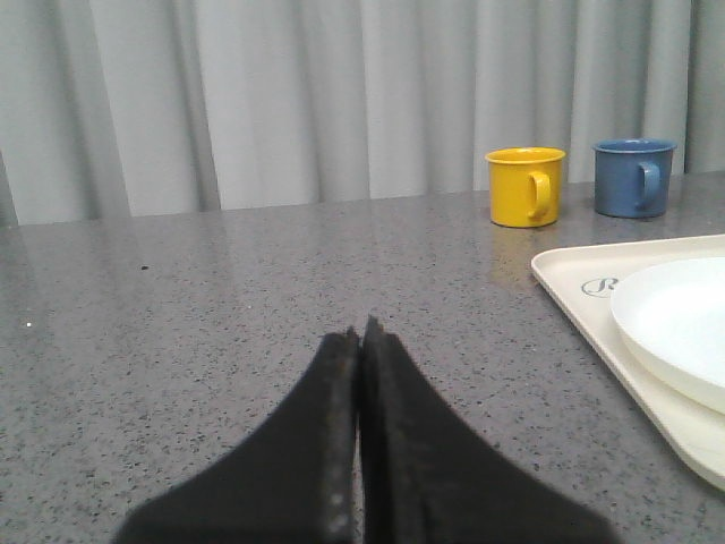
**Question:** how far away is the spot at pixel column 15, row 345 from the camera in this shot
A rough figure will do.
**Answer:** 40 cm

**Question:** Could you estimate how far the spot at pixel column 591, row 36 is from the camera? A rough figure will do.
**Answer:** 67 cm

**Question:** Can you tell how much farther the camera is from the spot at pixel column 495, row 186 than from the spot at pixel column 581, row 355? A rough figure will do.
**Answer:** 24 cm

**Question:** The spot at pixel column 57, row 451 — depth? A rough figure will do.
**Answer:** 28 cm

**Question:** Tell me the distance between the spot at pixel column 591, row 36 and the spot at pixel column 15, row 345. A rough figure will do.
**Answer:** 67 cm

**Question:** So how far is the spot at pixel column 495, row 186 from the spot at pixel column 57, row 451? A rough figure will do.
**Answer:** 43 cm

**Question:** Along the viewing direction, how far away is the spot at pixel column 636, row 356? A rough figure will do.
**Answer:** 29 cm

